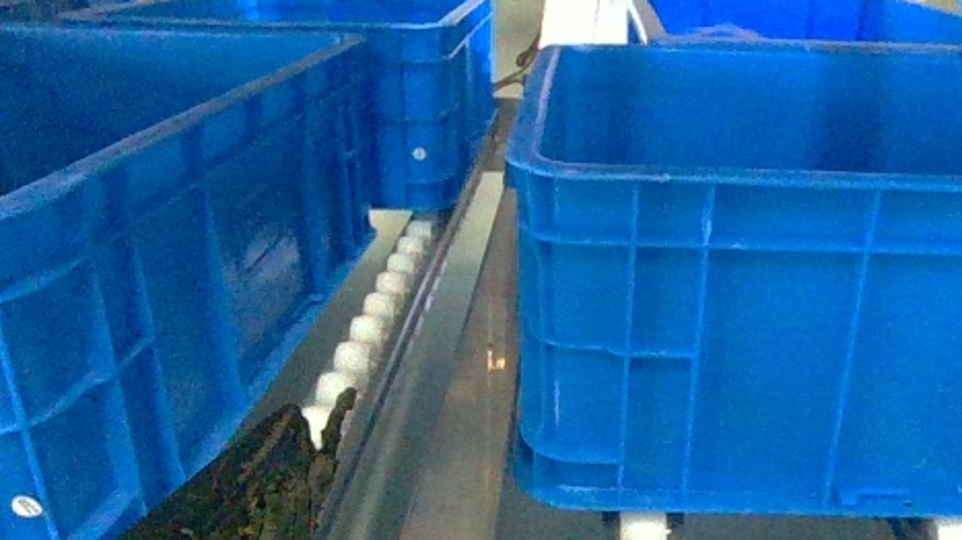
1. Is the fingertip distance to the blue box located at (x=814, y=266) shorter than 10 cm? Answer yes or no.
no
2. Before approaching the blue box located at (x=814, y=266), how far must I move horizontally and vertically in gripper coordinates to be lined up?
right by 7.4 cm, down by 9.8 cm
